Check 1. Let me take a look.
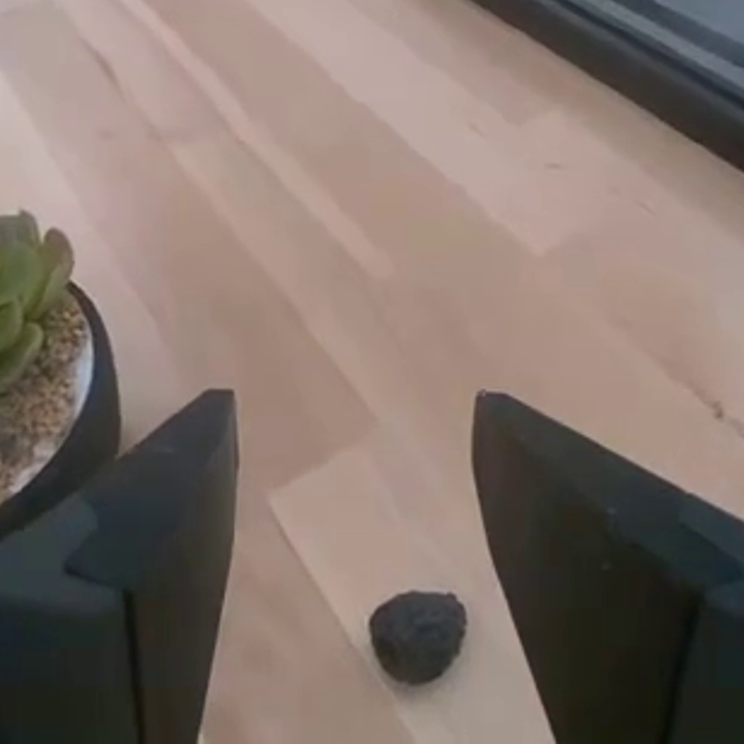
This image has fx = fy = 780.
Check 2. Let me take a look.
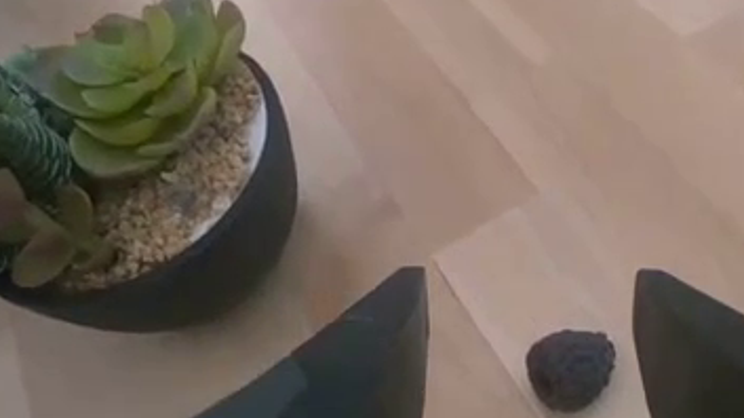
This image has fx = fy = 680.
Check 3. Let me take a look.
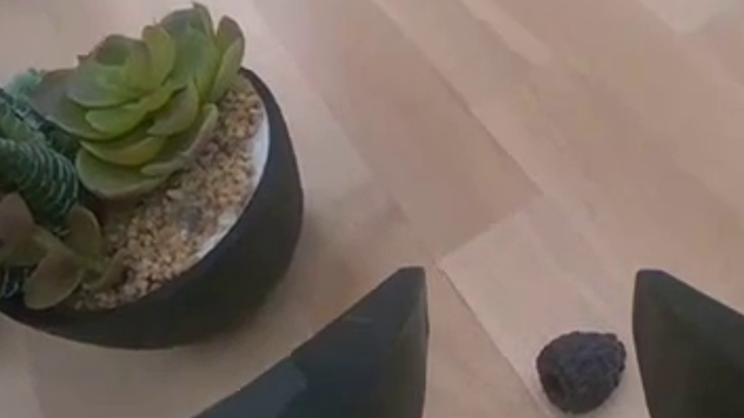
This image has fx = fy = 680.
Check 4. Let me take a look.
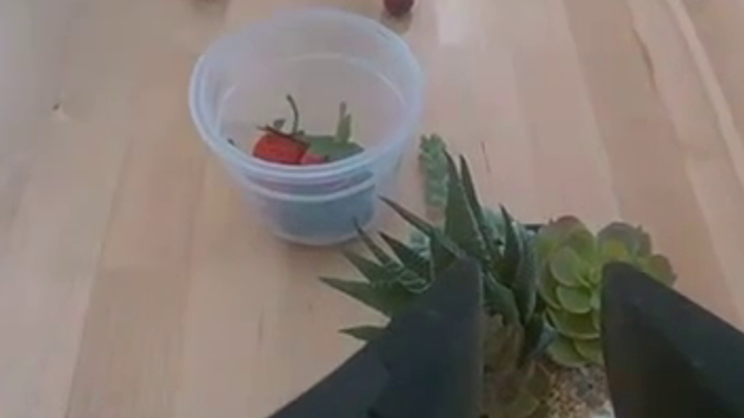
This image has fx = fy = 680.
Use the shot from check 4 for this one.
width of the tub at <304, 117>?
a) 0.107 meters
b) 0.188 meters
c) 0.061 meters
a
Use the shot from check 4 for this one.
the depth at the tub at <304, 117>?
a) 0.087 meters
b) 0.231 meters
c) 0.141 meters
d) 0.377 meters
d
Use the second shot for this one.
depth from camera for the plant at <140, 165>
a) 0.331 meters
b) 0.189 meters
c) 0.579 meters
b
